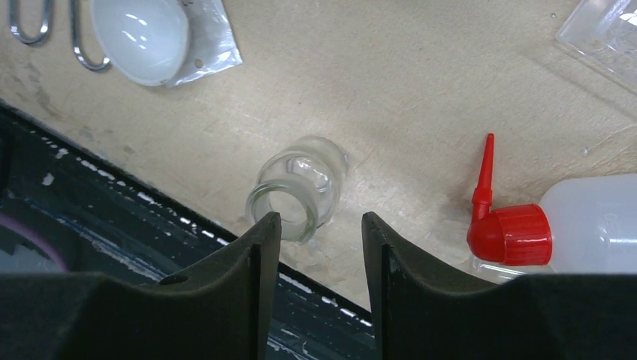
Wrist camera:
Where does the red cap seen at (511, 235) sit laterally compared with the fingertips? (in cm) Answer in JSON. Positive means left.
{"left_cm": -10.0}
